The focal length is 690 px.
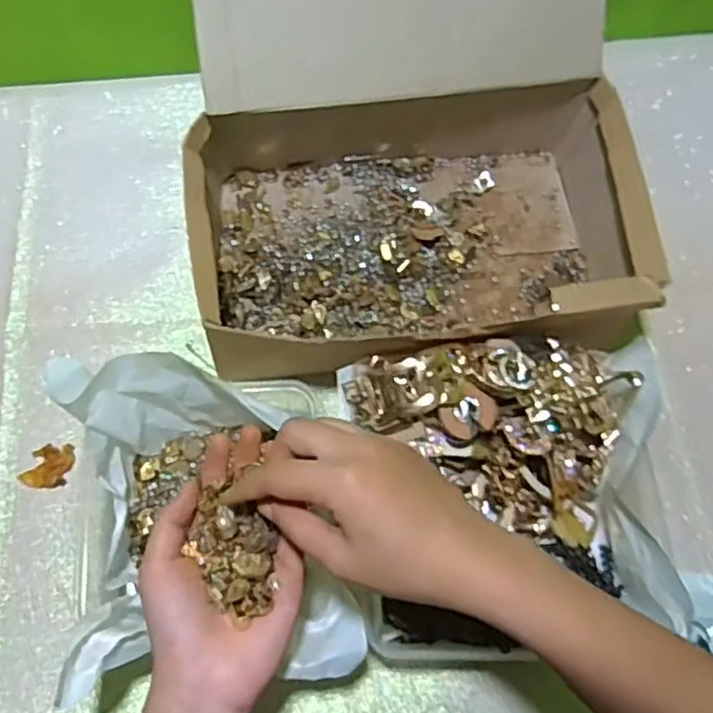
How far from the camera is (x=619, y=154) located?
54.4 cm

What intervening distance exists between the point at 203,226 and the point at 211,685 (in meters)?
0.299

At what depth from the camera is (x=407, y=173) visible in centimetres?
63.6

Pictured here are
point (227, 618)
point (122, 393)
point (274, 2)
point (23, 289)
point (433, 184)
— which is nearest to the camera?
point (227, 618)

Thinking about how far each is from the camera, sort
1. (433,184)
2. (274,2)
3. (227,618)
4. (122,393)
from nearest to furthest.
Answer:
(227,618) → (122,393) → (274,2) → (433,184)

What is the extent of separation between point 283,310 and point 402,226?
13.1 cm

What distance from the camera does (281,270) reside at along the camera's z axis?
580mm

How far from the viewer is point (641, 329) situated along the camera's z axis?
593 millimetres

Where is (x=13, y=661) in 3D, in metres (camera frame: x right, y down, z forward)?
(-0.241, 0.211, 0.475)

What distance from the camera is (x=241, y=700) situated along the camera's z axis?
342 mm

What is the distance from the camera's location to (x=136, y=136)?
2.087 ft

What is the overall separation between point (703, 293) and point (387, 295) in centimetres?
25.9

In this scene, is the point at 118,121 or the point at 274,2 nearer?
the point at 274,2

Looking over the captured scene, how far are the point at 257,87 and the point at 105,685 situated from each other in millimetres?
449

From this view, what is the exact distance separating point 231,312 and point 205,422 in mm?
107

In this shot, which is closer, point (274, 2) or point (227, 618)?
point (227, 618)

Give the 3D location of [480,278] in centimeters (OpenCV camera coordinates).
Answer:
(10.2, -6.9, 60.2)

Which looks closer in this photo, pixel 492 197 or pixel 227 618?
pixel 227 618

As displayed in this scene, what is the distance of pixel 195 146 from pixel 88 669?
1.212 ft

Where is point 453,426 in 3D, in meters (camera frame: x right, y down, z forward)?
(0.061, 0.044, 0.475)

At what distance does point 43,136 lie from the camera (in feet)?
2.049

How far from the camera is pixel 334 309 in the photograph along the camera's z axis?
55.7cm

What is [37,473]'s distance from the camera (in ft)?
1.684
